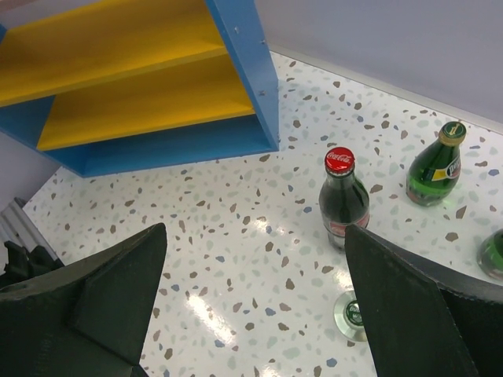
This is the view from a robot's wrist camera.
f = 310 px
Prompt: Guess how far the dark red-capped cola bottle seen at (x=343, y=195) is from the lens.
Response: 33.5 centimetres.

Prompt: Is the gripper more to the left than the dark red-capped cola bottle seen at (x=343, y=195) is?
Response: Yes.

Prompt: What side-to-side motion aligns the claw with the green bottle seen at (x=435, y=169)?
Response: Right 24.6 centimetres.

Prompt: Which way is the red cap from the fingertips, left or right, and how far?
Response: Right 7.8 centimetres.

Prompt: Forward gap along the tool axis between gripper tips and the red cap?
Response: 12.7 centimetres.

